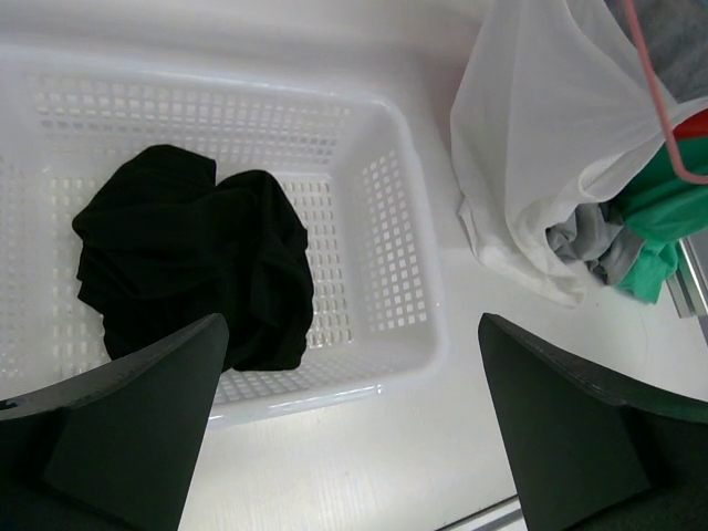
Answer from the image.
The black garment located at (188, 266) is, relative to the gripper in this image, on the left.
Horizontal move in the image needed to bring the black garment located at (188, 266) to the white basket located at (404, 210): right.
